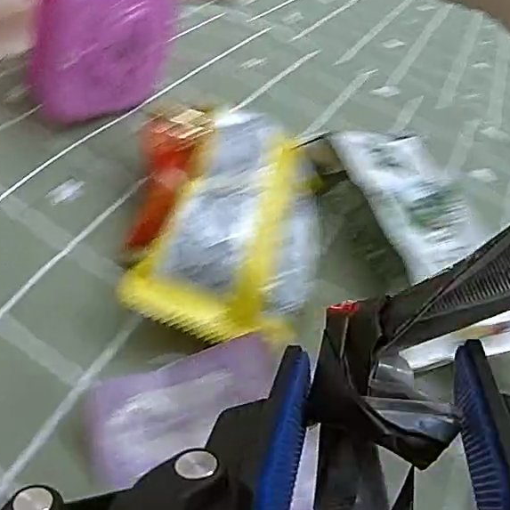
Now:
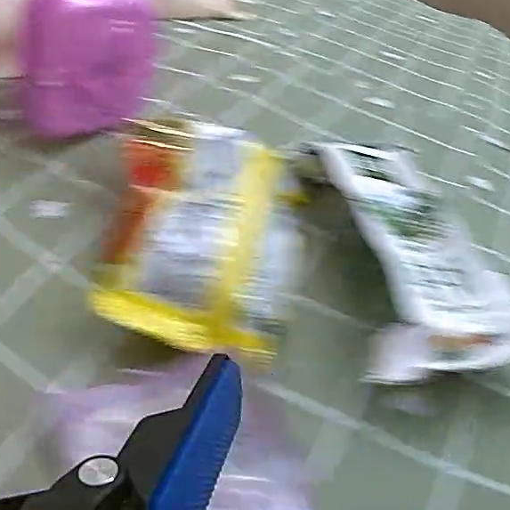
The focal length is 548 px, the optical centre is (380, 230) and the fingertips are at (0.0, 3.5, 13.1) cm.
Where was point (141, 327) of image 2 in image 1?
[166, 315]
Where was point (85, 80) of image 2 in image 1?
[99, 62]
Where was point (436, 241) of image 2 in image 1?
[448, 231]
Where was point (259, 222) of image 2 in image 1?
[281, 210]
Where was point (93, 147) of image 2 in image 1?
[106, 130]
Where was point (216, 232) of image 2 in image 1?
[243, 220]
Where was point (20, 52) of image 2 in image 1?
[30, 30]
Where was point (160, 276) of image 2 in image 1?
[188, 264]
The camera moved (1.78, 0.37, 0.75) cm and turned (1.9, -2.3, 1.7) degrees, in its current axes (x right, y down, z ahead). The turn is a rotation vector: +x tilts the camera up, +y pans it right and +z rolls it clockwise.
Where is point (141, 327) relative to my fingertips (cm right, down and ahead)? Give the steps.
Same point in image 1: (166, 315)
Lens distortion: too large to triangulate
Depth by eye ≈ 18.0 cm
Right of the camera ≈ -8.5 cm
Down from the camera ≈ 3.5 cm
From the fingertips = (right, down, depth) - fingertips = (-8.5, 3.5, 18.0) - (0.0, 3.5, 13.1) = (-8.5, 0.0, 4.9) cm
Would closing now pinch that exact spot? no
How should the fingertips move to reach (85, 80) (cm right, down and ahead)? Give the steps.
Same point in image 1: (99, 62)
Lens distortion: too large to triangulate
Depth by eye ≈ 25.2 cm
Right of the camera ≈ -15.6 cm
Down from the camera ≈ -8.0 cm
From the fingertips = (right, down, depth) - fingertips = (-15.6, -8.0, 25.2) - (0.0, 3.5, 13.1) = (-15.6, -11.5, 12.1) cm
Would closing now pinch that exact spot? no
